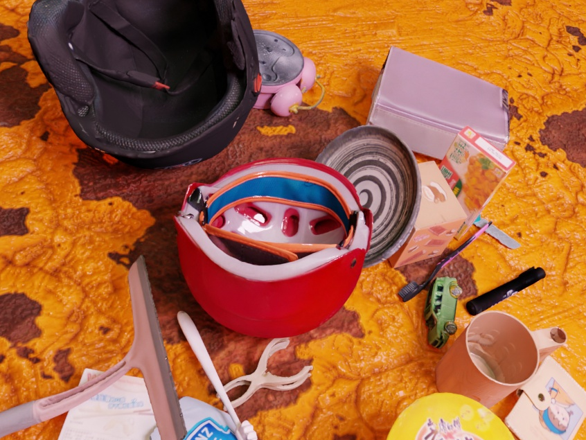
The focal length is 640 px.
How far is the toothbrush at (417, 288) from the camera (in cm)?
83.5
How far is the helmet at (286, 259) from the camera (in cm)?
70.5
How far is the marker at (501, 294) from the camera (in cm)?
83.0
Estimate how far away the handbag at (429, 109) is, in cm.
94.1
